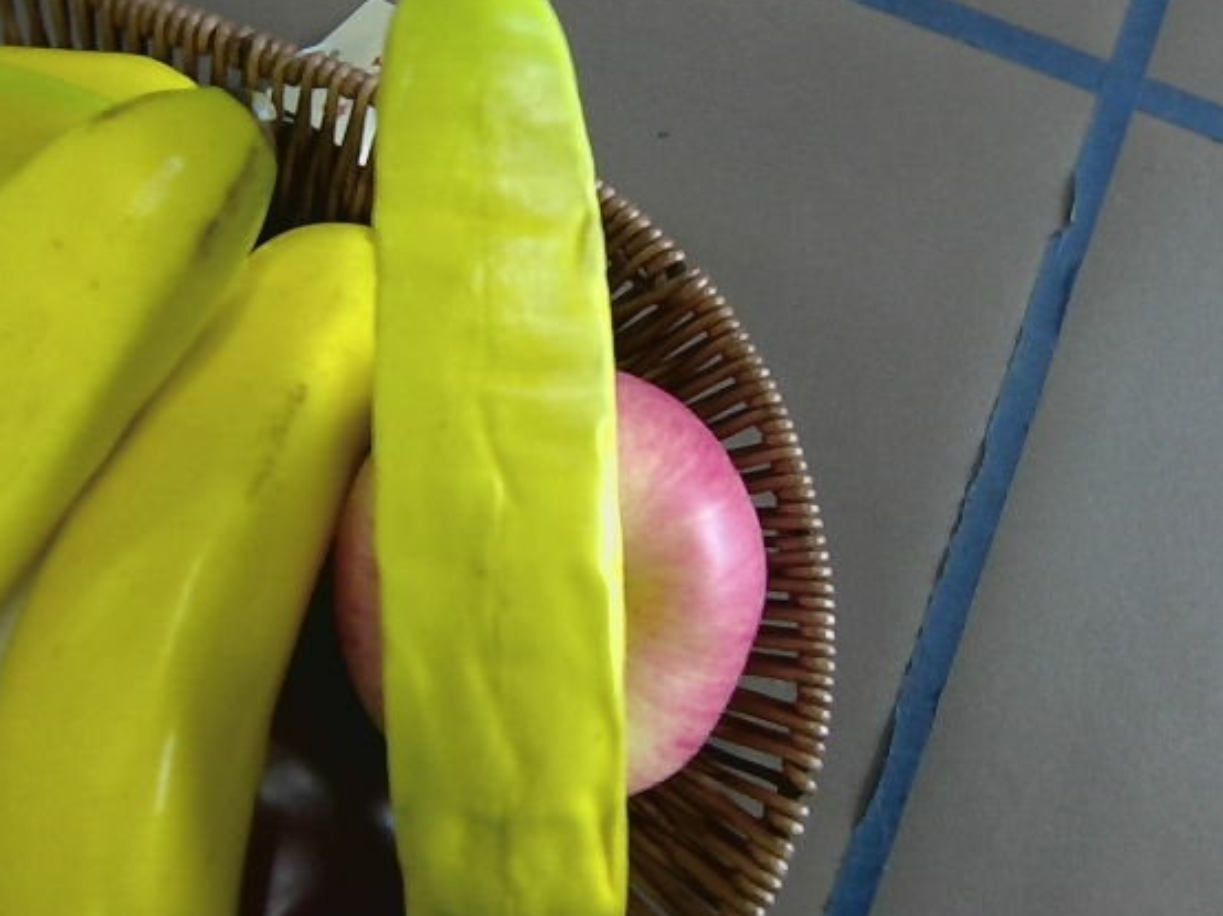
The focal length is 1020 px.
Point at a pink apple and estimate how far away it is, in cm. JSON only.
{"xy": [692, 541], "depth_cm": 17.0}
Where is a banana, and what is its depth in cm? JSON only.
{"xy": [122, 736], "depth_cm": 14.5}
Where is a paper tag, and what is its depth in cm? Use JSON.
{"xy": [358, 40], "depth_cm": 26.4}
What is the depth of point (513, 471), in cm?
12.7
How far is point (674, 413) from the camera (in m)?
0.18
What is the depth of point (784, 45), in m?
0.27
